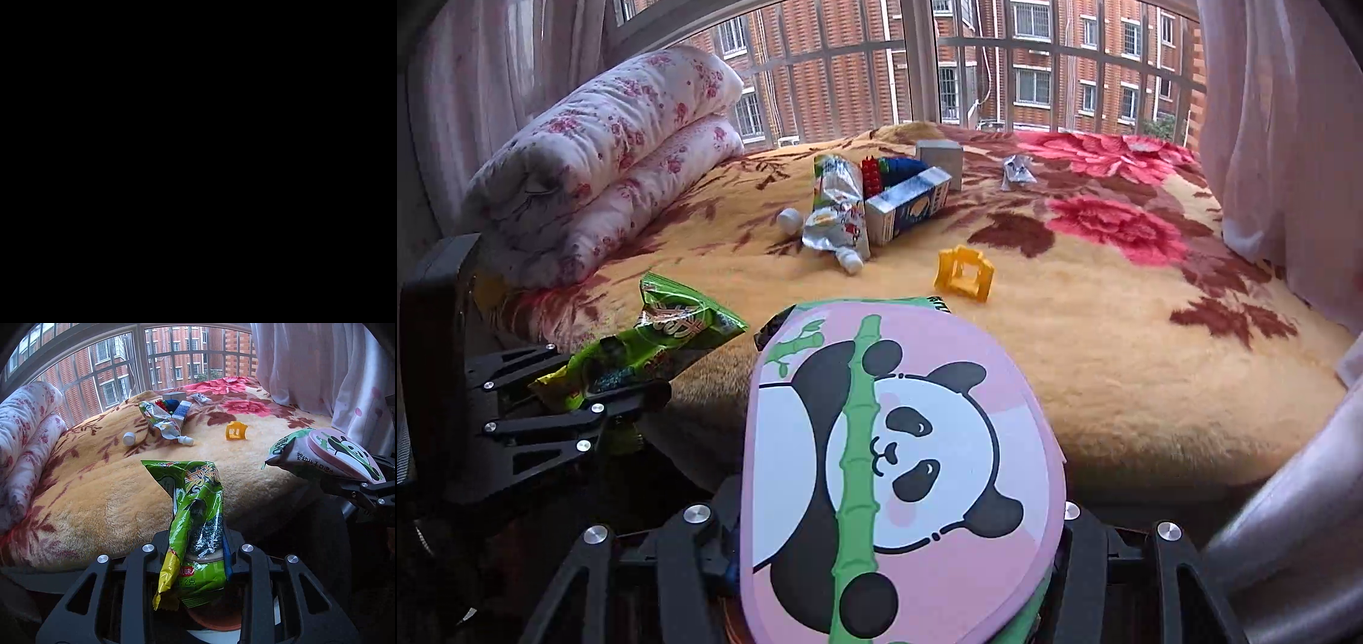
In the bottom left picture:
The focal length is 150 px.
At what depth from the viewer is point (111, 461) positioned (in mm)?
299

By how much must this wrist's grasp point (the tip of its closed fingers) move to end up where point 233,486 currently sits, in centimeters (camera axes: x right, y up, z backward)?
(4.9, 3.0, -8.3)

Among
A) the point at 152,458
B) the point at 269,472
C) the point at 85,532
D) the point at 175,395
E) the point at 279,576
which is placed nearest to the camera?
the point at 279,576

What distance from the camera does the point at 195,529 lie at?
9.3 centimetres

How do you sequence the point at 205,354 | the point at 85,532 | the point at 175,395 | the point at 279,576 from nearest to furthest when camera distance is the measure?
1. the point at 279,576
2. the point at 85,532
3. the point at 175,395
4. the point at 205,354

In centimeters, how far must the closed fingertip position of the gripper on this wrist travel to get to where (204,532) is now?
3.9

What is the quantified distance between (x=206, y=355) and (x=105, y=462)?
851 millimetres

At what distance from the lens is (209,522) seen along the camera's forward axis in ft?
0.32

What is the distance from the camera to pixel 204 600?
2.93 inches

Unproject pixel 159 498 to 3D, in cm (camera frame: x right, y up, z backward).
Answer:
(-5.4, -1.9, -19.9)

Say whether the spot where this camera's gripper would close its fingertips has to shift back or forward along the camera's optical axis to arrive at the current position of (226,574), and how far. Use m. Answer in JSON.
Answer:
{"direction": "back", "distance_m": 0.060}

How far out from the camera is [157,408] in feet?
0.99

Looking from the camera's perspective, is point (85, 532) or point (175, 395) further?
point (175, 395)

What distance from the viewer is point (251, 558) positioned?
2.70 inches

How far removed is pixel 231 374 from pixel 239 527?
1.00 meters

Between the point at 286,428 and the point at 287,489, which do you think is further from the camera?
the point at 286,428

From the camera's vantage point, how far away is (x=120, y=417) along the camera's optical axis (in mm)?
473

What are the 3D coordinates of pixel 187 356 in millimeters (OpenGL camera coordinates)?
(-62, 733, -647)

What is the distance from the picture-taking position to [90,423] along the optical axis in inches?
18.87

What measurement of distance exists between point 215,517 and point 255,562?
4.1 centimetres

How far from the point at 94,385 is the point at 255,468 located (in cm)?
89.1

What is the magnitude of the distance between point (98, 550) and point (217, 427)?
1.267 ft

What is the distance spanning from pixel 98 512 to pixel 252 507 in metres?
0.23

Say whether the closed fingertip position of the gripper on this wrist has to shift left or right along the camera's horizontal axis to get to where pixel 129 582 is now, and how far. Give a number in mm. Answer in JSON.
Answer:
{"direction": "left", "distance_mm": 30}

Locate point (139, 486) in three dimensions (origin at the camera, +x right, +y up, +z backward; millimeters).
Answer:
(-90, -4, -218)

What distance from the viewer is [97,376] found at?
52.2 centimetres

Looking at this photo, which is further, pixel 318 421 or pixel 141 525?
pixel 318 421
